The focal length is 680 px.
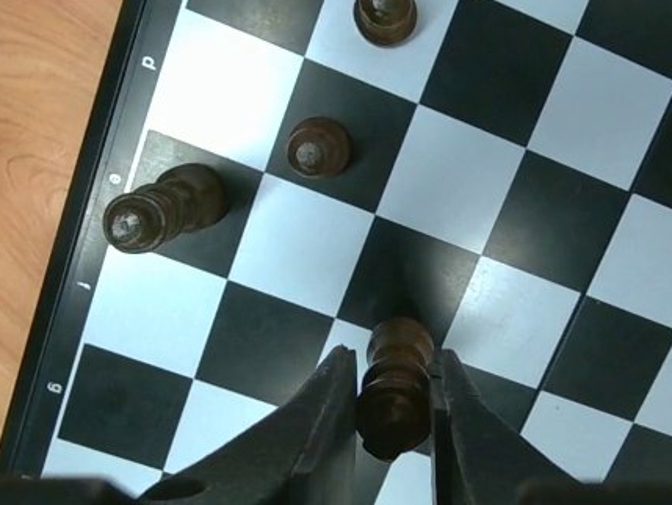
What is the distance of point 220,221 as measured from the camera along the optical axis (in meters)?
0.19

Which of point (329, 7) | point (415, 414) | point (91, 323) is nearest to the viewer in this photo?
point (415, 414)

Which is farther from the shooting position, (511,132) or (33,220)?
(33,220)

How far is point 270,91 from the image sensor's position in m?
0.18

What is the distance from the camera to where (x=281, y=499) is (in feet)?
0.22

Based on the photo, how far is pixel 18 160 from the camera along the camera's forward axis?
0.673ft

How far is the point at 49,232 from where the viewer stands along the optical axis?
0.21 metres

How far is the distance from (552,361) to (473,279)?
1.37 inches

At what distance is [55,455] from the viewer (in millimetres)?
206

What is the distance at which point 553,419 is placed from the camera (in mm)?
195

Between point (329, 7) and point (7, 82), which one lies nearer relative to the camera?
point (329, 7)

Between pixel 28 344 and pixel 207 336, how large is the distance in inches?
1.96

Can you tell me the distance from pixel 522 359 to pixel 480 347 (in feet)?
0.04

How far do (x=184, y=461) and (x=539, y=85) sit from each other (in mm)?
148

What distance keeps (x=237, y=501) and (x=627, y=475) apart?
0.558 feet

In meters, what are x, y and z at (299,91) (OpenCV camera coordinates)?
(-0.009, -0.042, 0.179)

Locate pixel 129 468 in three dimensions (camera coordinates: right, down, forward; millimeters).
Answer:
(-60, 64, 206)

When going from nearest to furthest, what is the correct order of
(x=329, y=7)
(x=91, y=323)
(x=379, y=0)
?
(x=379, y=0) → (x=329, y=7) → (x=91, y=323)

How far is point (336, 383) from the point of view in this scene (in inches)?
4.60

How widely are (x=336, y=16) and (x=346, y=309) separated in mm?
78

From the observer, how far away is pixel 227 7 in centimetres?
17.6

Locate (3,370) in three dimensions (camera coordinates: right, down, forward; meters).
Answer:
(-0.101, 0.037, 0.219)

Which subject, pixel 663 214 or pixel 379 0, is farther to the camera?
pixel 663 214
